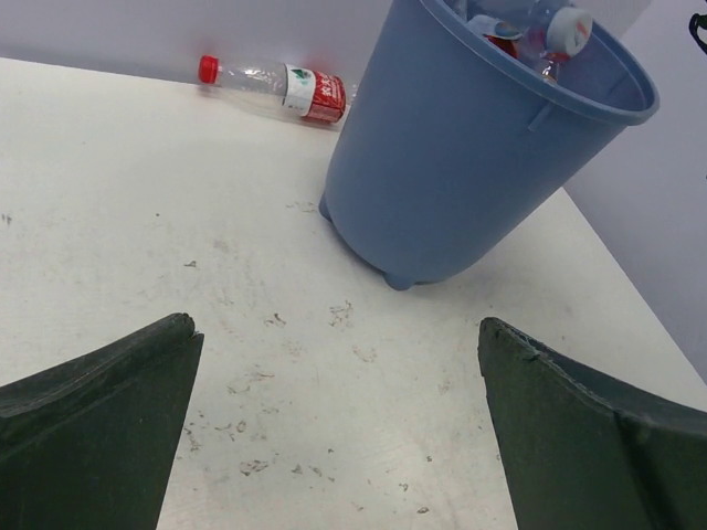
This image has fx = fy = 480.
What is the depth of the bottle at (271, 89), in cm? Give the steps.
Physical size ≈ 6.5 cm
Endpoints: (267, 114), (277, 62)
Size in the image = √((277 - 267)² + (114 - 62)²) = 53 px
Distance from the camera = focal length × physical size / size in the image = 480 × 6.5 / 53 = 58.9 cm
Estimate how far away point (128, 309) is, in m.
0.400
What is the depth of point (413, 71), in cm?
36.5
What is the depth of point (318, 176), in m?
0.595
